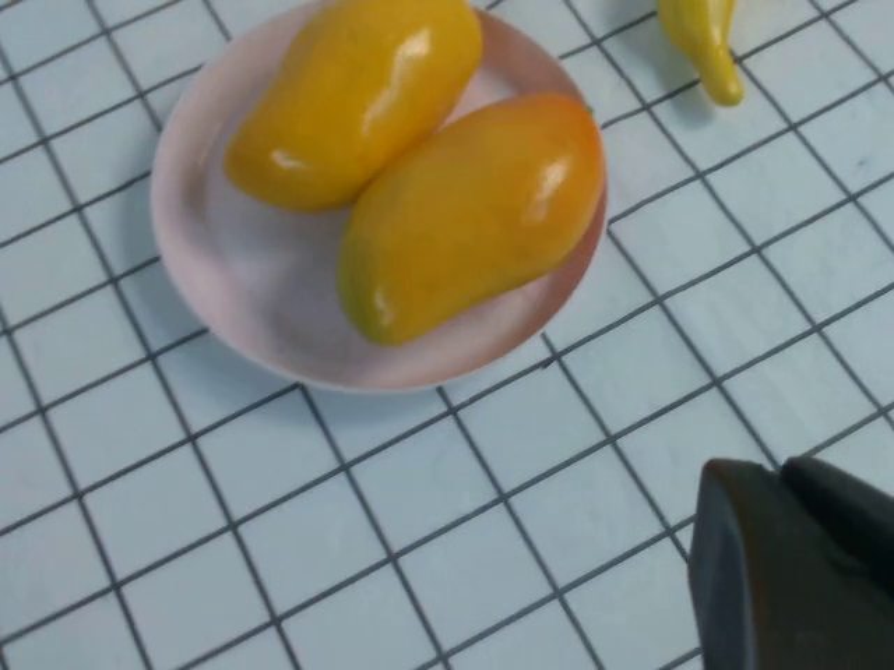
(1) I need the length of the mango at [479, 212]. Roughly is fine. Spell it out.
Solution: One hundred ten millimetres
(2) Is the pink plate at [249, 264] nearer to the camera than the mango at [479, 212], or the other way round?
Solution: The mango
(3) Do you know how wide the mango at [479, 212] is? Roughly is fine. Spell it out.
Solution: Sixty-five millimetres
